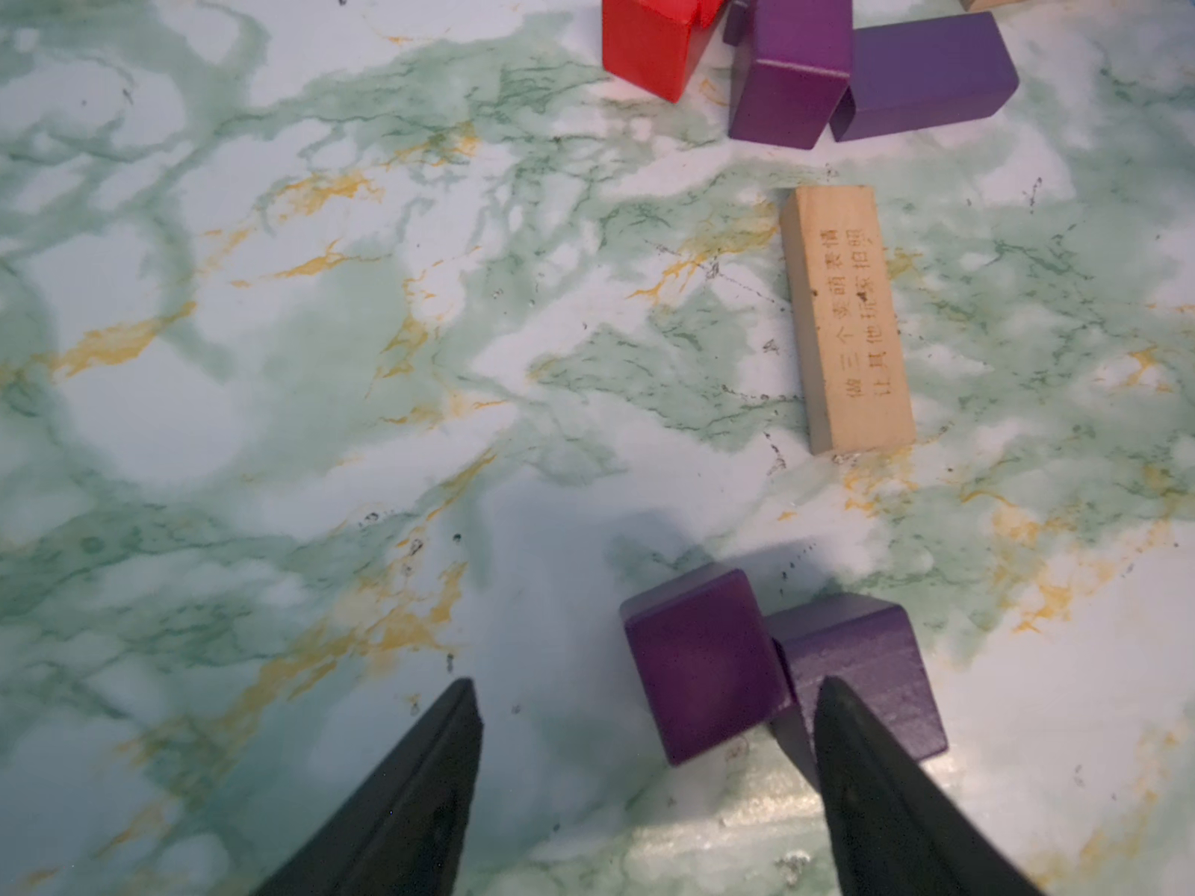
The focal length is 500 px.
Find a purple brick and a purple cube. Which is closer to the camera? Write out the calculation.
Purple brick: pixel (795, 48), depth ≈ 14.3 cm
Purple cube: pixel (705, 655), depth ≈ 10.9 cm
Depths: 10.9 < 14.3
Answer: purple cube
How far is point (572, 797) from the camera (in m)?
0.130
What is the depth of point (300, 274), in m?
0.148
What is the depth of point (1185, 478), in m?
0.160
